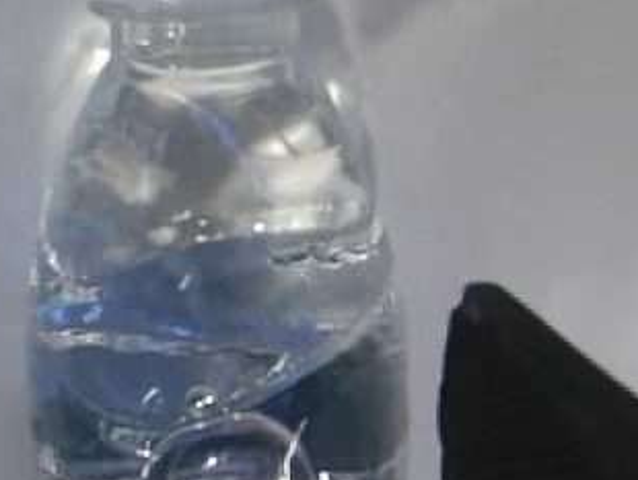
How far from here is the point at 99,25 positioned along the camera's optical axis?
0.17 meters

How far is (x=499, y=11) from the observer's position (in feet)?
0.60

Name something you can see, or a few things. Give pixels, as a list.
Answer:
- bottle (213, 268)

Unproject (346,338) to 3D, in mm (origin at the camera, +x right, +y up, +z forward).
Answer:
(4, -14, 148)

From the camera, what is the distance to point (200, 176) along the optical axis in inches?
7.10

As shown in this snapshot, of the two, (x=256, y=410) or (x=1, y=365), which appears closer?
(x=256, y=410)

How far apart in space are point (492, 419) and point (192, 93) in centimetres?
9.2

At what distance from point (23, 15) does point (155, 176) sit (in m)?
0.04

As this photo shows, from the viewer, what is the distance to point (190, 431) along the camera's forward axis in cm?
14.2

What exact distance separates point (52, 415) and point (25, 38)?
2.51 inches

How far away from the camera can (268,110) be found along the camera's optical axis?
0.595ft

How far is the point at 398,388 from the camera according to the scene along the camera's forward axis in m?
0.21

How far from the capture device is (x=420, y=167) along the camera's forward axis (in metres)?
0.19

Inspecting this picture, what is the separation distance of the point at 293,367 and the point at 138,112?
0.196 feet

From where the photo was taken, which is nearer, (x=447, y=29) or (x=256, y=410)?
(x=256, y=410)

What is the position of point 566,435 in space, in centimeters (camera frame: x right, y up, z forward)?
(2.0, -1.6, 9.1)

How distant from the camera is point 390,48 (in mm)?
181
